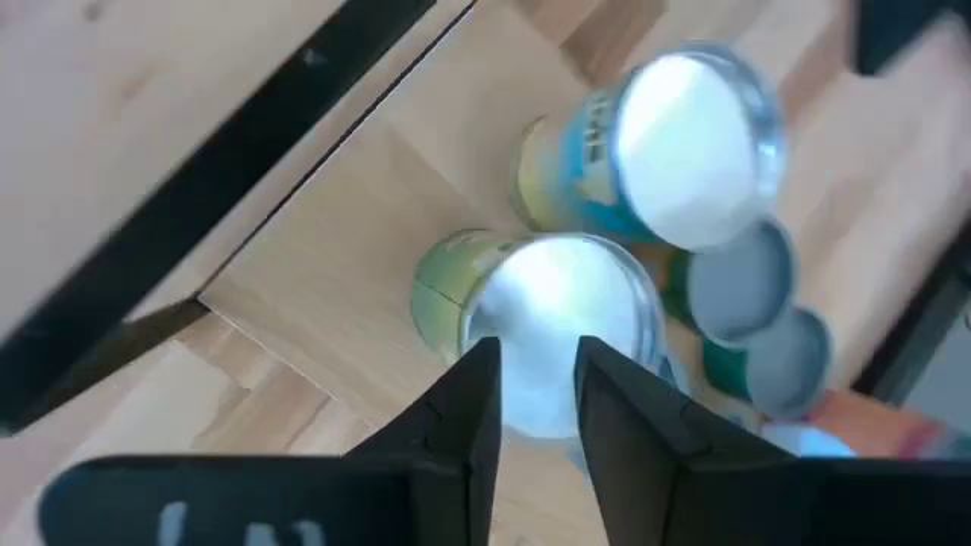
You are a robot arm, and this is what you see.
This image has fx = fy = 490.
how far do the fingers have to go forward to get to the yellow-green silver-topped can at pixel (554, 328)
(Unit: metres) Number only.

0.036

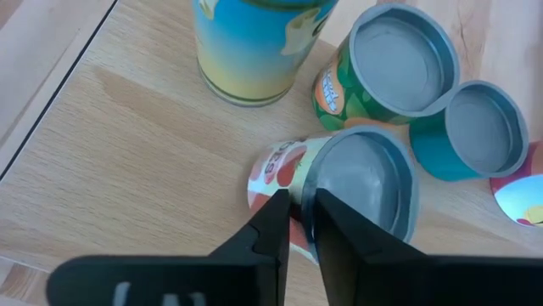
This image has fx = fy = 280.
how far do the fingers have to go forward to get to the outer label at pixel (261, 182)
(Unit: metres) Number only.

0.023

